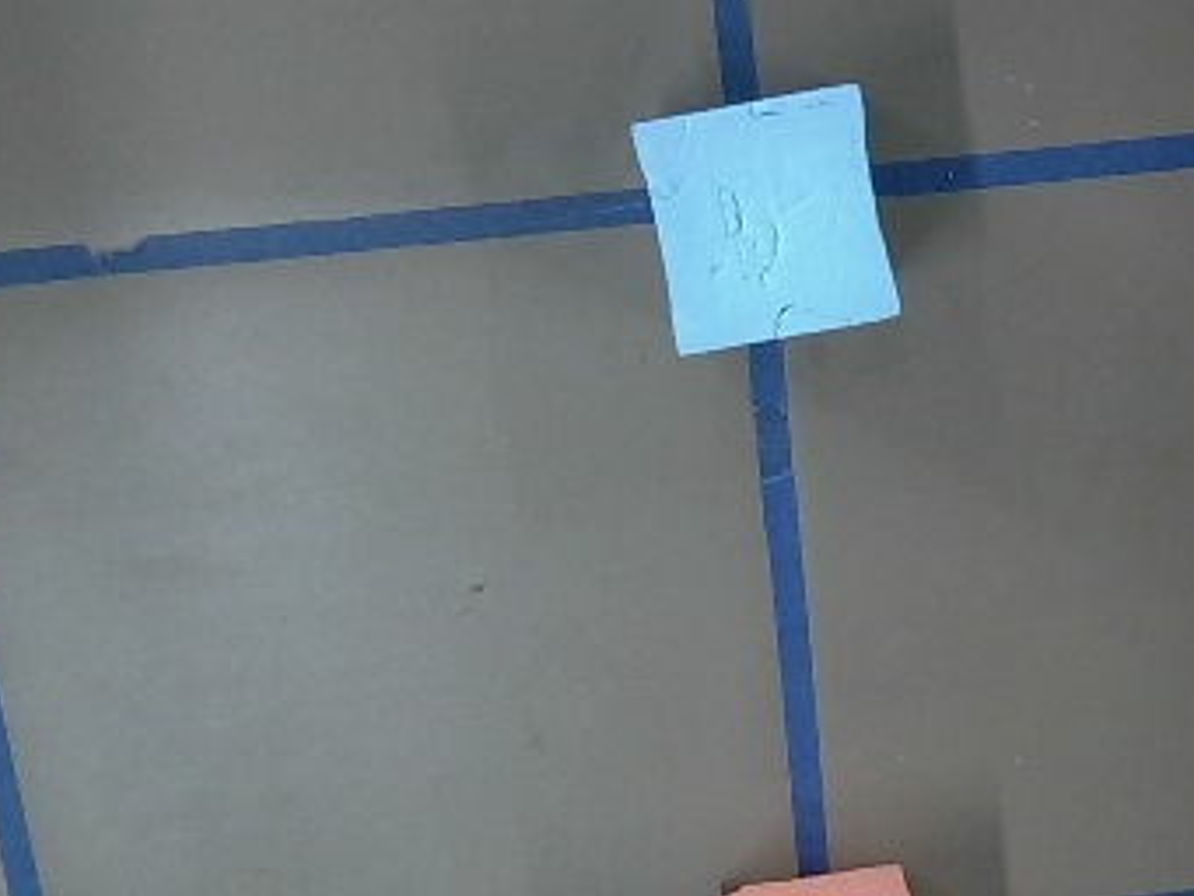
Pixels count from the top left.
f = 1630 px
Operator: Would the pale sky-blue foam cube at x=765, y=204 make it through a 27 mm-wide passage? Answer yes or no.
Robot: no
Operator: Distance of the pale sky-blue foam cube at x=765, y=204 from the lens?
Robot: Roughly 16 in from the viewpoint.
